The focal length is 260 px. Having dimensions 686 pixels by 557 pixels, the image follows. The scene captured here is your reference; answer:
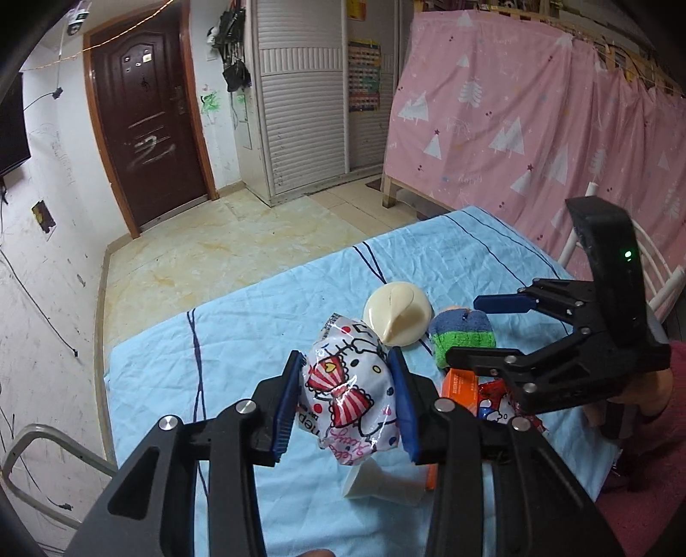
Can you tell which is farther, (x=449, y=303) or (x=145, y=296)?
(x=145, y=296)

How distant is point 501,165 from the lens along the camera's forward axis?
108.3 centimetres

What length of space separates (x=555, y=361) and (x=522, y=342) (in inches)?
4.55

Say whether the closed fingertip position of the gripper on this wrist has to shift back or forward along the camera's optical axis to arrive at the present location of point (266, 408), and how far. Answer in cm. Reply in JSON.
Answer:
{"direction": "back", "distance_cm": 5.3}

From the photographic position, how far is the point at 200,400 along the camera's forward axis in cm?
18.0

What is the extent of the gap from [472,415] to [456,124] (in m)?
1.573

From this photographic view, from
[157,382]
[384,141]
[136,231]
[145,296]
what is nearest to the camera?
[157,382]

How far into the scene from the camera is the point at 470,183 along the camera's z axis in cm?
126.3

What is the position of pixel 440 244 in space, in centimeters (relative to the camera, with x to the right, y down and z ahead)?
(12.4, -6.1, 32.0)

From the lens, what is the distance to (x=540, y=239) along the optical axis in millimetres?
1047

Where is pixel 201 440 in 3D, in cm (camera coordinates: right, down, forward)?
(-4.4, 4.5, 6.2)

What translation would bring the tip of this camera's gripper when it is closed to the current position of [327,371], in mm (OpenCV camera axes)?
(-7, -3, -29)

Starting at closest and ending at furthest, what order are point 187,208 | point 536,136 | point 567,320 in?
1. point 567,320
2. point 536,136
3. point 187,208

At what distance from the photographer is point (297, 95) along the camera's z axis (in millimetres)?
1437

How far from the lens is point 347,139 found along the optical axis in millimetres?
1913

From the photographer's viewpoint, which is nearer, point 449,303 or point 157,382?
point 157,382

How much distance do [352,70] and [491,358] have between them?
228.2cm

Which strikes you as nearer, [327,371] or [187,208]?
[327,371]

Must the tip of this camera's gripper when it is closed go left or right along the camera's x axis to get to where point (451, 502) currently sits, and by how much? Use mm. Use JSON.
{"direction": "right", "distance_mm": 24}

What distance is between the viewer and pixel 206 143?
5.720ft

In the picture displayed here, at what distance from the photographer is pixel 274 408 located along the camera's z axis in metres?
0.076

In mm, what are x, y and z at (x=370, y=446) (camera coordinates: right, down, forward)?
(10, 58, 87)

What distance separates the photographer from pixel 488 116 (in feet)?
3.341

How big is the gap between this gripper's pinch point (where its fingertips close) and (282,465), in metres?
0.098

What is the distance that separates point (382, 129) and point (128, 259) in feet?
8.082

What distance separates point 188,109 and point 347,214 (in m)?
1.629

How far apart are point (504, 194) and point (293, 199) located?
153.2cm
